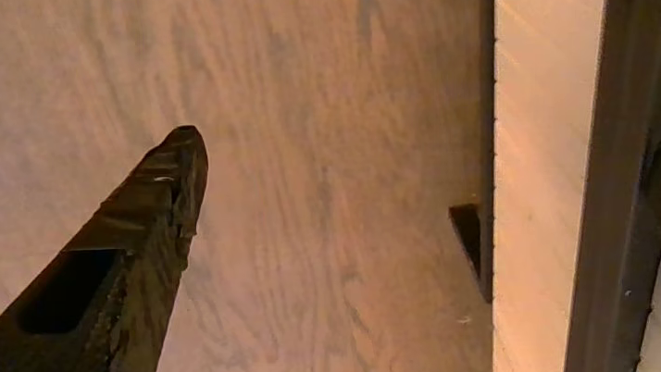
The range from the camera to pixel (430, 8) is 395 millimeters.
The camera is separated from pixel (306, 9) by 389 millimeters.
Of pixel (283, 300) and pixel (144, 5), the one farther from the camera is pixel (283, 300).
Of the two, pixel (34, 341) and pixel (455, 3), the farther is pixel (455, 3).
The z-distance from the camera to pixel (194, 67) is 402 millimeters.
